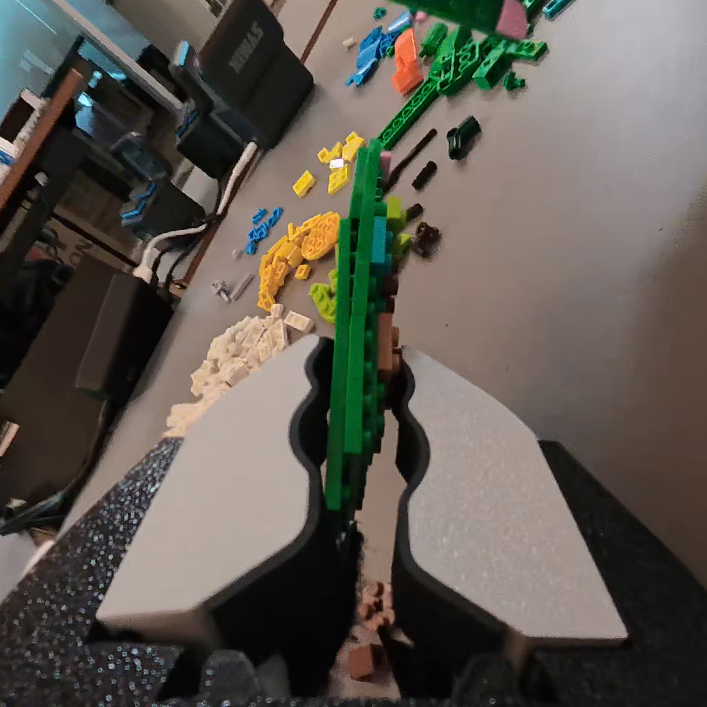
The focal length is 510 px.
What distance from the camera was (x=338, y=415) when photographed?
10.5 centimetres

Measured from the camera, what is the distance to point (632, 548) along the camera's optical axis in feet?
0.236

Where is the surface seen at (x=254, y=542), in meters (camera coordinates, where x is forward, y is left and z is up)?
(0.072, 0.014, -0.028)

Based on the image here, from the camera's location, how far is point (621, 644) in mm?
60

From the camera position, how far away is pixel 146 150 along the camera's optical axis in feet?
1.528

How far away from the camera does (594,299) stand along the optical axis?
0.167 m

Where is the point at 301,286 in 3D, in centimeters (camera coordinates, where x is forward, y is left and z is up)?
(30.8, 3.1, 3.8)

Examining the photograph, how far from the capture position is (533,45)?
256 mm

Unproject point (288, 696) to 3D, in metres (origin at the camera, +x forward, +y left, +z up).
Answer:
(0.157, 0.021, -0.112)

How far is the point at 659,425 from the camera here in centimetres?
13.4

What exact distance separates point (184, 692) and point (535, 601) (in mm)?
46

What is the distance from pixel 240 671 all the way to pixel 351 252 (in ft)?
0.310

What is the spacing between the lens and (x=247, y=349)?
0.991 ft

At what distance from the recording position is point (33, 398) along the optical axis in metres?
0.481
